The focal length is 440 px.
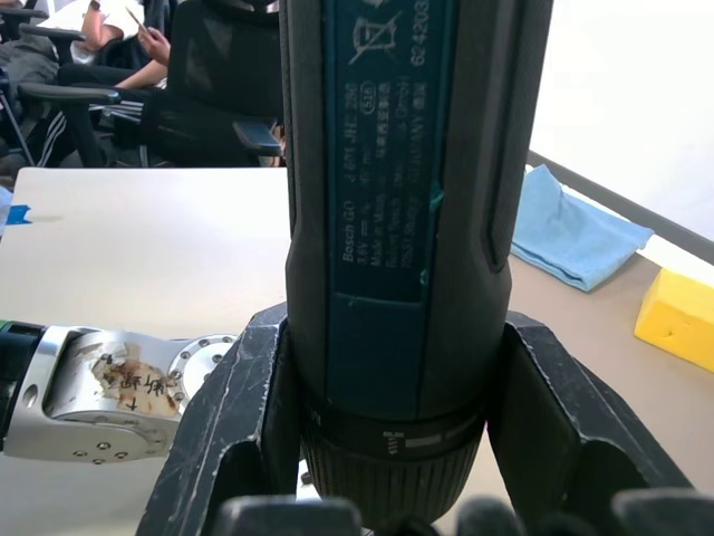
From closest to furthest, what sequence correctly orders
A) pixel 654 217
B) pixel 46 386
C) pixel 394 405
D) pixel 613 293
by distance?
1. pixel 394 405
2. pixel 46 386
3. pixel 613 293
4. pixel 654 217

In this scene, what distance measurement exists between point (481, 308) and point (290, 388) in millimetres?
34

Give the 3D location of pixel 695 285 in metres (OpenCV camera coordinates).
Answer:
(0.383, 0.027, 0.493)

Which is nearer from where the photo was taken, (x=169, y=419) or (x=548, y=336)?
(x=548, y=336)

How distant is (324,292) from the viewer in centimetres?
6.4

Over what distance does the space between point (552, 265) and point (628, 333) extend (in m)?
0.12

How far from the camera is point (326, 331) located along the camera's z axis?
0.07 m

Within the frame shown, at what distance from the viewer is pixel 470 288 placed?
0.06m

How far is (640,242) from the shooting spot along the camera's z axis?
2.117 ft

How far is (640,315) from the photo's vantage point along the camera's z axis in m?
0.48

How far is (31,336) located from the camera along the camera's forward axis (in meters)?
0.19

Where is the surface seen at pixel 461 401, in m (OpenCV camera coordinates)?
(0.017, 0.022, 0.071)

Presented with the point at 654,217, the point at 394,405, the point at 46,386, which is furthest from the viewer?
the point at 654,217

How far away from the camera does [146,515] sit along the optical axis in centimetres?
5.1

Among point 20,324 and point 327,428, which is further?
point 20,324

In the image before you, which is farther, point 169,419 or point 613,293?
point 613,293

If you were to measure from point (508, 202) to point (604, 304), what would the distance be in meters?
0.52

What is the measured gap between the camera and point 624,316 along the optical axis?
1.608 feet

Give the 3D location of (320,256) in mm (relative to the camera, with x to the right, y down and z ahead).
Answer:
(-5, -1, 62)

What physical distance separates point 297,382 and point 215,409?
20 millimetres

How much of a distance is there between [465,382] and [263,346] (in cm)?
3.3

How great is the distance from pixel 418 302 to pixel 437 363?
1.1cm

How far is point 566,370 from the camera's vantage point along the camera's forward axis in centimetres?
6.6
